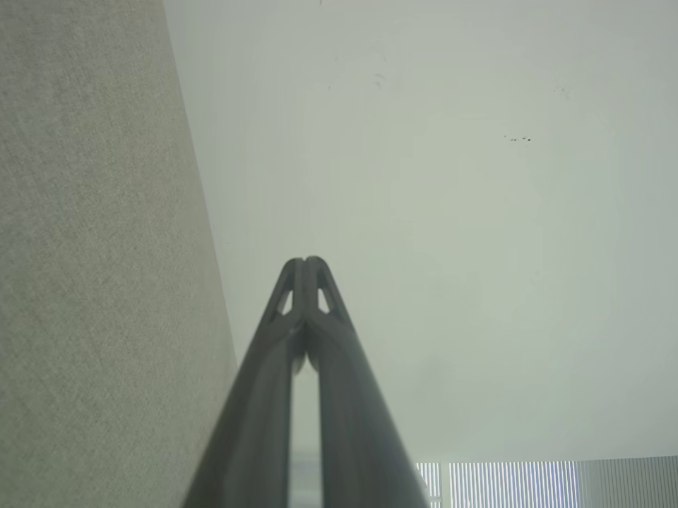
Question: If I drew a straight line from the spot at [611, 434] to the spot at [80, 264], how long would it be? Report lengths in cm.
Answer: 133.0 cm

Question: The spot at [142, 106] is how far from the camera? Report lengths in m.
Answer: 0.255 m

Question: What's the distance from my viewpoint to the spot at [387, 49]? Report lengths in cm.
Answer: 52.4 cm

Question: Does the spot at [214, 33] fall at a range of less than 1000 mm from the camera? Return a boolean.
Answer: True

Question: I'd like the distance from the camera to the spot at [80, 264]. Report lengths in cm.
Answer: 18.9 cm

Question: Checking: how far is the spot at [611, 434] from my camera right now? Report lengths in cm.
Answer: 99.7 cm

